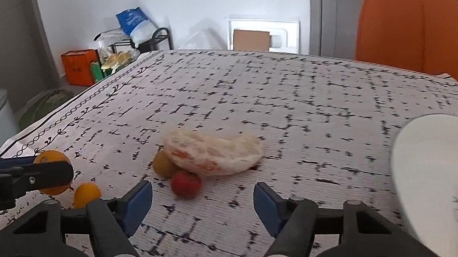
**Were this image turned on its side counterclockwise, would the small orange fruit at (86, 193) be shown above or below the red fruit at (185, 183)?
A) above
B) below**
B

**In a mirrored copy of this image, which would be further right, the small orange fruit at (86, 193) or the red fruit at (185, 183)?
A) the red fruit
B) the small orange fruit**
B

